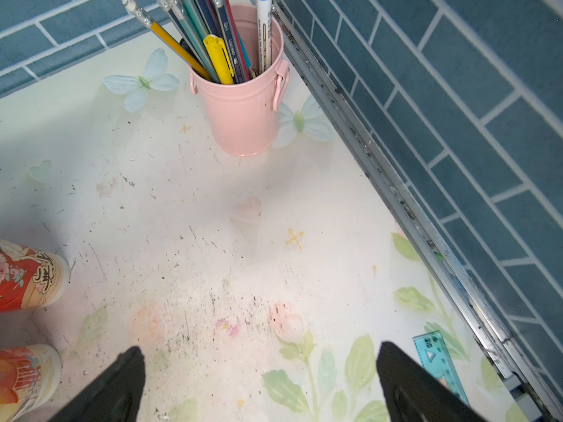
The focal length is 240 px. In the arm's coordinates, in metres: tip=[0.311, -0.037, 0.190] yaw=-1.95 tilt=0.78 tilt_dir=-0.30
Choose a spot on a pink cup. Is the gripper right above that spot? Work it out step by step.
Pink cup: at (243, 106)
Going straight down, the gripper lands at: (268, 319)
Gap right in the image ~ -0.023 m
Gap up in the image ~ 0.194 m
Image right, in the arm's axes = (cos(yaw), sin(yaw)) = (cos(-1.95), sin(-1.95)) = (-0.370, -0.929)
Image up, in the arm's axes = (-sin(yaw), cos(yaw)) = (0.929, -0.370)
Move = gap right * image right + gap up * image up = -0.023 * (-0.370, -0.929) + 0.194 * (0.929, -0.370) = (0.189, -0.050) m
New position = tip + move = (0.311, -0.037) + (0.189, -0.050) = (0.500, -0.087) m
Distance to move = sqrt(0.189**2 + (-0.050)**2) = 0.196 m
Lined up (within 0.02 m)? 0.196 >= 0.02, so no
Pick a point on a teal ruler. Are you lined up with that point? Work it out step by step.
Teal ruler: at (431, 346)
Going straight down, the gripper lands at: (268, 319)
Gap right in the image ~ 0.174 m
Gap up in the image ~ -0.023 m
Image right, in the arm's axes = (cos(yaw), sin(yaw)) = (cos(-1.95), sin(-1.95)) = (-0.370, -0.929)
Image up, in the arm's axes = (-sin(yaw), cos(yaw)) = (0.929, -0.370)
Move = gap right * image right + gap up * image up = 0.174 * (-0.370, -0.929) + (-0.023) * (0.929, -0.370) = (-0.086, -0.153) m
New position = tip + move = (0.311, -0.037) + (-0.086, -0.153) = (0.225, -0.190) m
Distance to move = sqrt((-0.086)**2 + (-0.153)**2) = 0.176 m
Lined up (within 0.02 m)? 0.176 >= 0.02, so no
